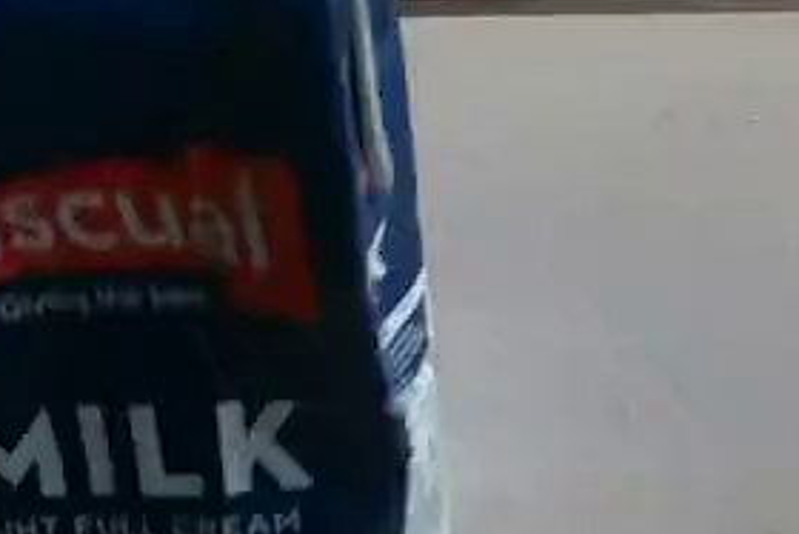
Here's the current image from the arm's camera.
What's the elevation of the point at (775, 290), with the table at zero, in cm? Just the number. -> 0.0
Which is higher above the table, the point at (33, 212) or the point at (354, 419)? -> point at (33, 212)
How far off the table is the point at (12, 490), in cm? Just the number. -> 12.9
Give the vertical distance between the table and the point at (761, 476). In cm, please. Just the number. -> 0.0
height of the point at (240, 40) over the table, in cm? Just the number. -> 18.7
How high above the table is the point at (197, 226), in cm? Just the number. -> 16.7
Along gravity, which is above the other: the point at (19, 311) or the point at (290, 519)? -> point at (19, 311)
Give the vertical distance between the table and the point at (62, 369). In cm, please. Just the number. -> 14.8
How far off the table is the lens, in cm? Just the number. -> 23.2
